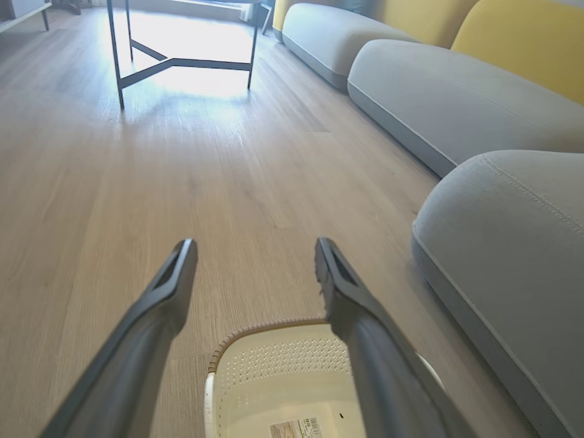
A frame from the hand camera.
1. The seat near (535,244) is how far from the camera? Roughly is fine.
Relative to the camera, the seat near (535,244) sits at a depth of 19 in.
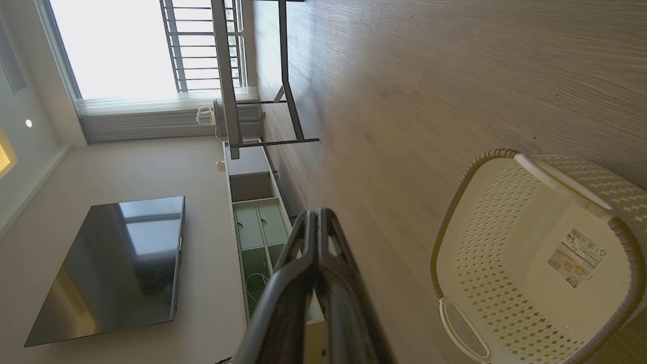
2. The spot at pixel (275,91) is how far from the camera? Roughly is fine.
Relative to the camera, the spot at pixel (275,91) sits at a depth of 100 in.
